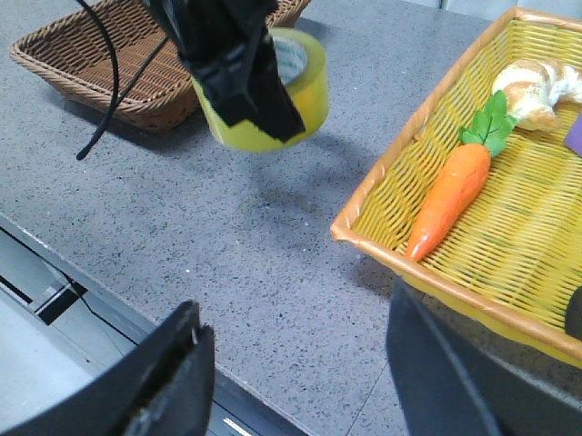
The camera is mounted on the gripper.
[request] How far do I shift left or right to line up with the croissant in inches? Tell me briefly.
[reply] I'd say 9.3 inches right.
[request] wrist cam: the croissant above or below the jaws' center line, how far
Answer in inches. Tell me briefly.
[reply] The croissant is 1.1 inches up.
[request] Is the target, the purple foam block, left or right of where the fingers are? Tell me briefly.
[reply] For the purple foam block, it's right.
[request] Tell me how far the end effector's fingertips are from the toy carrot. Answer in inches. Tell me briefly.
[reply] About 12.2 inches straight-line.
[request] 20 inches forward along the gripper axis — would that still leave it short of the purple foam block? (Y/N)
[reply] N
